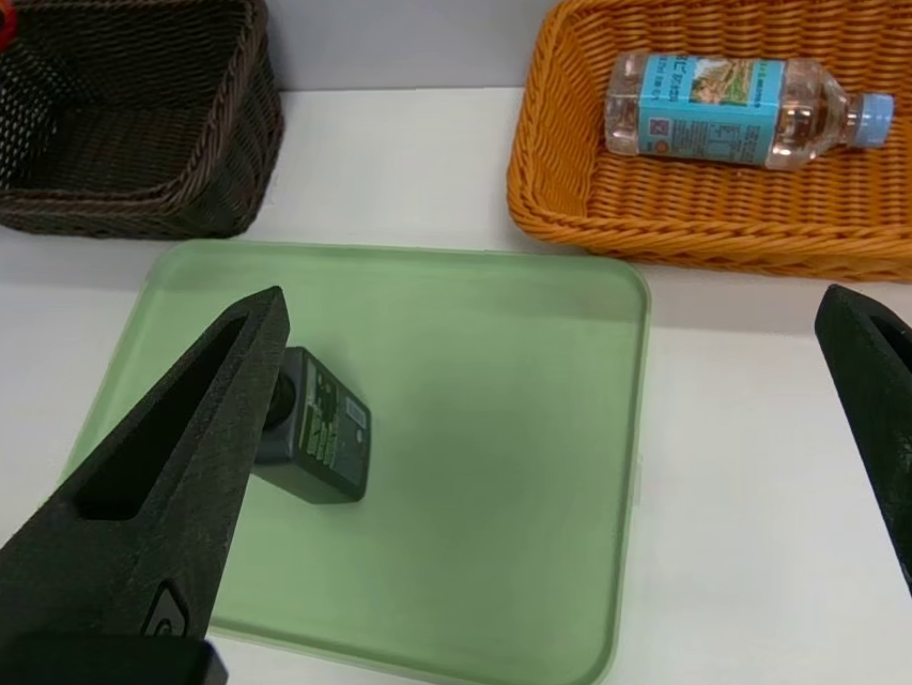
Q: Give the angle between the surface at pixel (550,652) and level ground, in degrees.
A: 1
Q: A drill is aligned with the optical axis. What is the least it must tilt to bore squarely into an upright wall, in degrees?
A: 60
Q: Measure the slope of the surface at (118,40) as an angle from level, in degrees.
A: 86
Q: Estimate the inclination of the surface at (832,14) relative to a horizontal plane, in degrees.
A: 73
